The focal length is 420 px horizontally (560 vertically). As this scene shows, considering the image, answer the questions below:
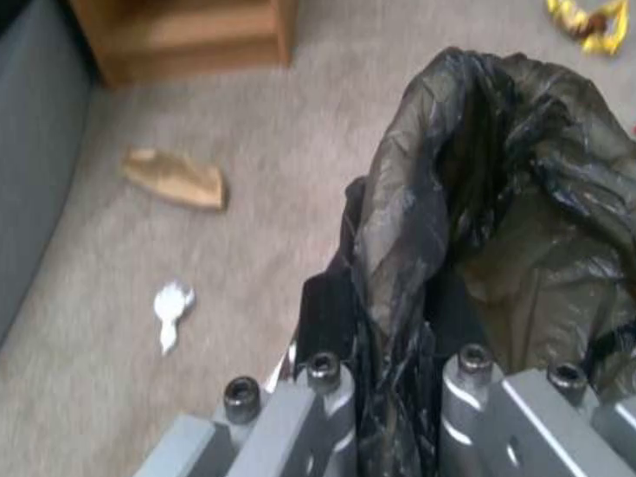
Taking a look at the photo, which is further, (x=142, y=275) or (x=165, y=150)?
(x=165, y=150)

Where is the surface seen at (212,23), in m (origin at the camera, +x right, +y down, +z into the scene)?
(-0.218, -0.332, 0.903)

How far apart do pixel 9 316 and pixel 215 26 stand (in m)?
0.540

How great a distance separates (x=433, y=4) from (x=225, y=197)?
575mm

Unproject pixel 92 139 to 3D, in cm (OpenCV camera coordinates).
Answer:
(-44.0, -14.4, 85.7)

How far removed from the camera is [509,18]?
877 mm

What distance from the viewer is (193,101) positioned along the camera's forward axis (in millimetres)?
875

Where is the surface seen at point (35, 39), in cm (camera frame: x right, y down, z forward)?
(-47.5, -25.0, 74.4)

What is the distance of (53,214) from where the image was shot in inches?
29.36

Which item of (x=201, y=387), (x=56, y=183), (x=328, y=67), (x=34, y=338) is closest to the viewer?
(x=201, y=387)

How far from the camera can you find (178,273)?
2.160 feet

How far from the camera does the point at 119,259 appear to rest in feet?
2.267

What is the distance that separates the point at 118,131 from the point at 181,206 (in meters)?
0.241

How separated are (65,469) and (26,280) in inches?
10.30

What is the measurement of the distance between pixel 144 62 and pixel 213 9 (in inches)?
6.63

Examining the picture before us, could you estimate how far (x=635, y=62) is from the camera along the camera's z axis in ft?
2.444

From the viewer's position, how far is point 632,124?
0.671 m

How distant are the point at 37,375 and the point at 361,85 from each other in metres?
0.638

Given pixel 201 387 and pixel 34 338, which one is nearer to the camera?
pixel 201 387

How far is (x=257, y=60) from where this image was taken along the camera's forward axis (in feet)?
2.979

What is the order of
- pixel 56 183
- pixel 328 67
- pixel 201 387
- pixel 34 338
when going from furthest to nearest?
1. pixel 328 67
2. pixel 56 183
3. pixel 34 338
4. pixel 201 387

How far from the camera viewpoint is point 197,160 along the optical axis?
0.781 meters

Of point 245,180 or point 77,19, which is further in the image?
point 77,19
